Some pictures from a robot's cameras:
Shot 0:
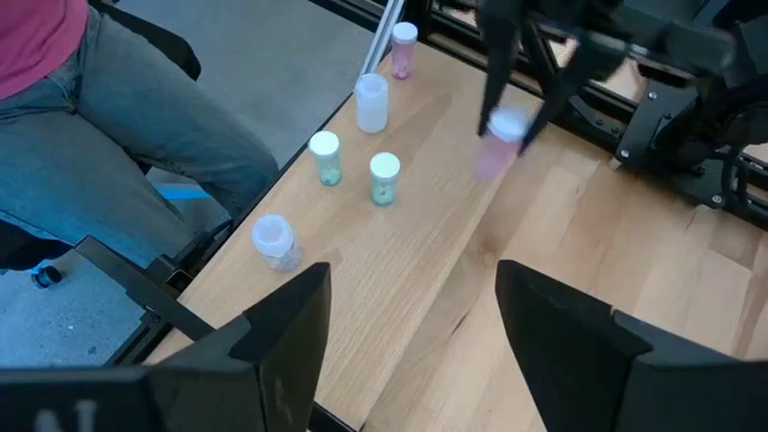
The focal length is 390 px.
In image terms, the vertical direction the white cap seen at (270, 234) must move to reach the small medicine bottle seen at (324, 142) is up.
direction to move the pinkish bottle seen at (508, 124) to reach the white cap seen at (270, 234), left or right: left
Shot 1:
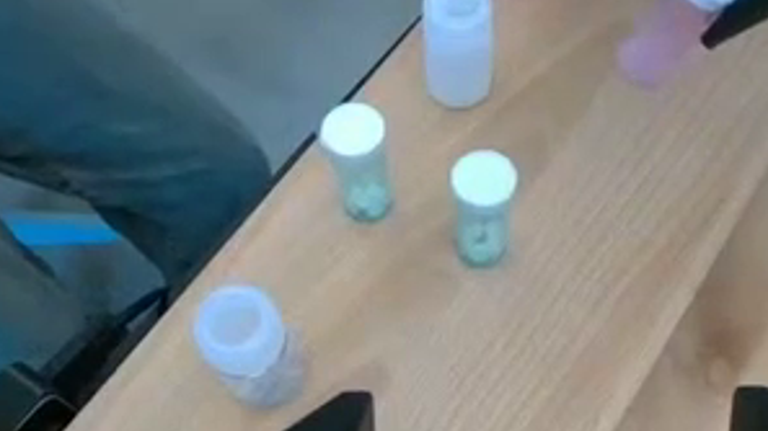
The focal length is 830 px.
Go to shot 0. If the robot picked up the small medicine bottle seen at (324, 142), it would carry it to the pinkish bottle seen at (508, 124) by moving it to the right in the frame.
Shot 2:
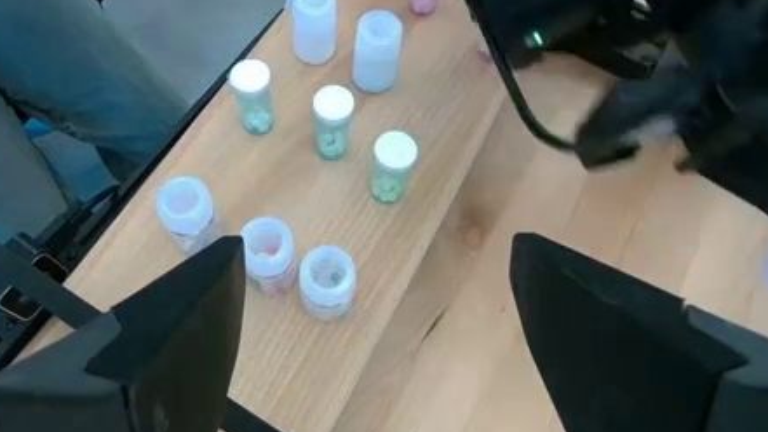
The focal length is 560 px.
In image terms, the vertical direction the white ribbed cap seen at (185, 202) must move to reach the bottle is up.
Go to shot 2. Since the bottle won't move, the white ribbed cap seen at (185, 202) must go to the right in the image to meet it.
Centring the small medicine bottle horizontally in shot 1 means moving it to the right.
